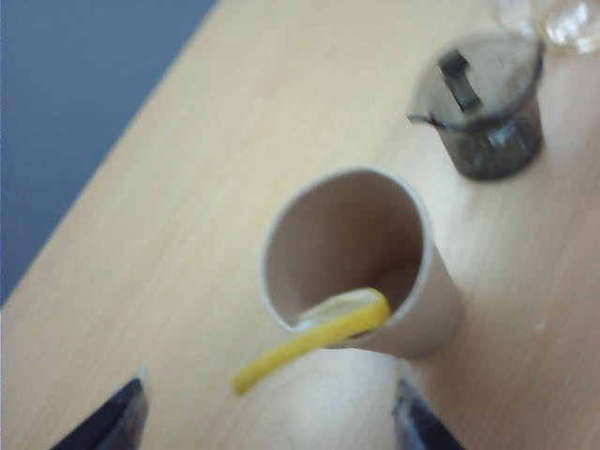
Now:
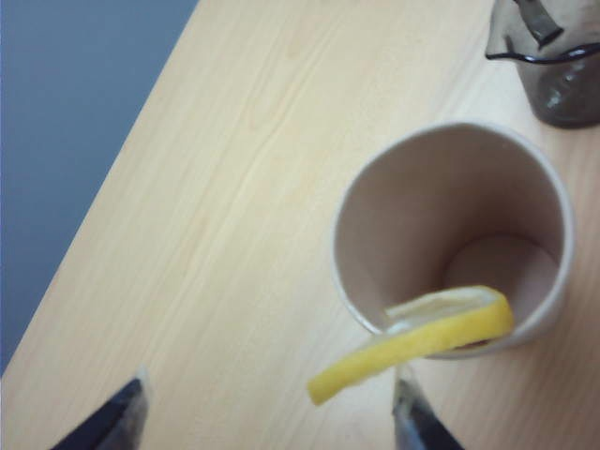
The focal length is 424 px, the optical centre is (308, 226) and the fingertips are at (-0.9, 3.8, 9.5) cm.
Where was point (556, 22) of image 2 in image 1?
[475, 92]
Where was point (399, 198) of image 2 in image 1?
[323, 226]
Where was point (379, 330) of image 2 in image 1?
[291, 329]
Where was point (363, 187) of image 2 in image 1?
[291, 215]
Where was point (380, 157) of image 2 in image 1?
[306, 191]
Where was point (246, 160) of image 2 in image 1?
[217, 182]
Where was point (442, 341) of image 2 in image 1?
[334, 334]
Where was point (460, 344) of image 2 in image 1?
[347, 336]
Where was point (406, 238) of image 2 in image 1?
[331, 261]
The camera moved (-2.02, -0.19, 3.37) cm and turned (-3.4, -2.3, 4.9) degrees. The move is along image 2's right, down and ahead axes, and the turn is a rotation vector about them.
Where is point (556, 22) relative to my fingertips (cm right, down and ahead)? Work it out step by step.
Match in image 1: (475, 92)
Lens distortion: small
With the camera's turn undone = (475, 92) rotated by (3.4, 2.3, -4.9) degrees = (485, 46)
Shift in x = 485 − 556 = -71 px
Pixels from centre = 485 − 308 = 177 px
Depth = (focal length × move right − pixels from centre × move ahead) ÷ shift = (424 × (-2.02) − 177 × 3.37) ÷ (-71) = (-856.48 − 596.49) ÷ (-71) = -1452.97 ÷ (-71) = 20.5 cm
Right of the camera = (x − centre x) × depth ÷ focal length = (556 − 308) × 20.5 ÷ 424 = 12.0 cm
Down from the camera = (y − centre y) × depth ÷ focal length = (22 − 226) × 20.5 ÷ 424 = -9.9 cm
Offset = (right, down, depth) − fingertips = (12.0, -9.9, 20.5) − (-0.9, 3.8, 9.5) = (12.9, -13.7, 11.0) cm
Would closing now pinch that exact spot? no
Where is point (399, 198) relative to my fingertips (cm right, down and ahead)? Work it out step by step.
Match in image 1: (323, 226)
Lens distortion: small
With the camera's turn undone = (323, 226) rotated by (3.4, 2.3, -4.9) degrees = (339, 199)
Shift in x = 339 − 399 = -60 px
Pixels from centre = 339 − 308 = 31 px
Depth = (focal length × move right − pixels from centre × move ahead) ÷ shift = (424 × (-2.02) − 31 × 3.37) ÷ (-60) = (-856.48 − 104.47) ÷ (-60) = -960.95 ÷ (-60) = 16.0 cm
Right of the camera = (x − centre x) × depth ÷ focal length = (399 − 308) × 16.0 ÷ 424 = 3.4 cm
Down from the camera = (y − centre y) × depth ÷ focal length = (198 − 226) × 16.0 ÷ 424 = -1.1 cm
Offset = (right, down, depth) − fingertips = (3.4, -1.1, 16.0) − (-0.9, 3.8, 9.5) = (4.3, -4.9, 6.5) cm
Would closing now pinch that exact spot? no
